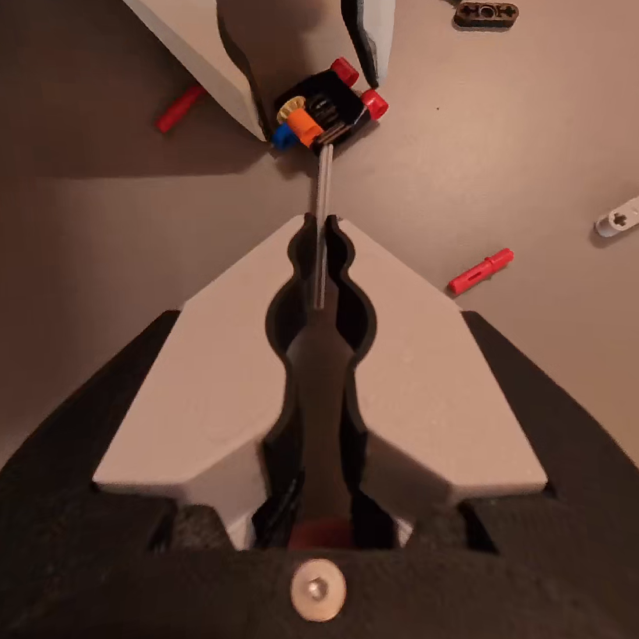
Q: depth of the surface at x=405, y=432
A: 2.9in.
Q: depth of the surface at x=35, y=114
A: 6.3in.
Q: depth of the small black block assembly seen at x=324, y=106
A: 5.9in.
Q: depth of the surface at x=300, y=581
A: 2.1in.
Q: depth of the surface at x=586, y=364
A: 6.1in.
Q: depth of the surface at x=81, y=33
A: 6.4in.
